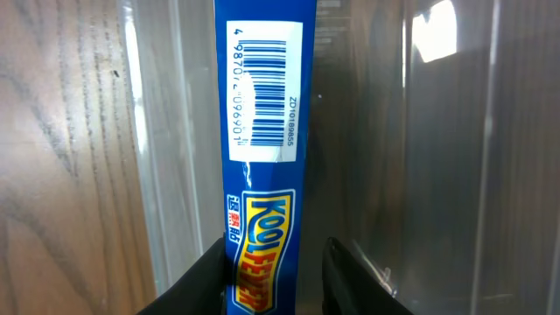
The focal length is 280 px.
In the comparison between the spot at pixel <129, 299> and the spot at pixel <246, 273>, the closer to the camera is the spot at pixel <246, 273>.
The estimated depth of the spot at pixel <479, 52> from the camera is 17.7 cm.
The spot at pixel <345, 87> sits 17.7 cm from the camera.
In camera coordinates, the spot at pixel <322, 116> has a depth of 18.0 cm.
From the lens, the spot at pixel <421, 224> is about 19.6 cm away.
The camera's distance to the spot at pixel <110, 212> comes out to 18.5 cm.
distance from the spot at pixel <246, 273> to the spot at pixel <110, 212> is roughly 14.6 cm
